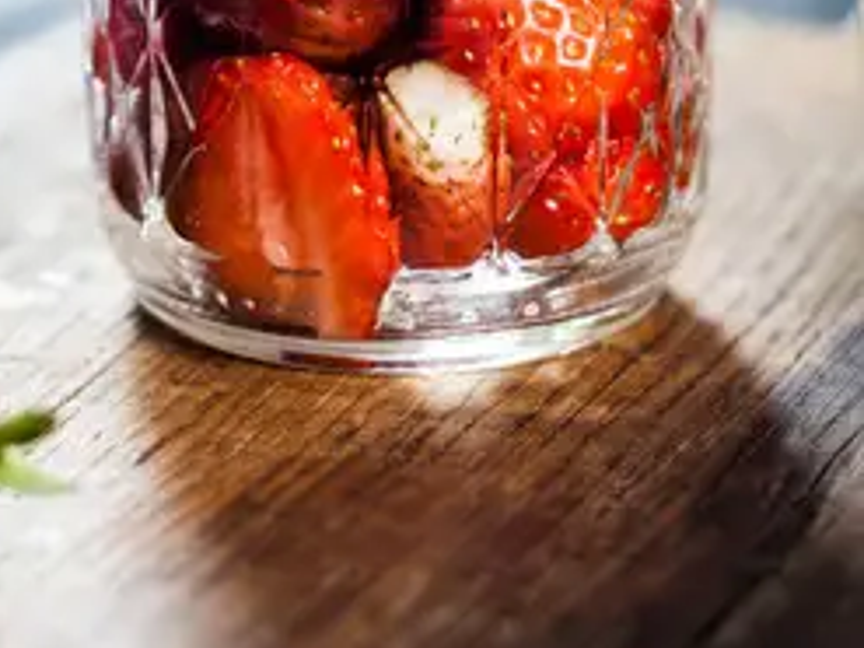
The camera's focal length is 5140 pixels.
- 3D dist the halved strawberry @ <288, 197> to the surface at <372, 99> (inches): 0.5
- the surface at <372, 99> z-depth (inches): 20.2
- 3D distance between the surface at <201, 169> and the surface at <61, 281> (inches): 1.2
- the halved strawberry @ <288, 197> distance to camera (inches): 20.3
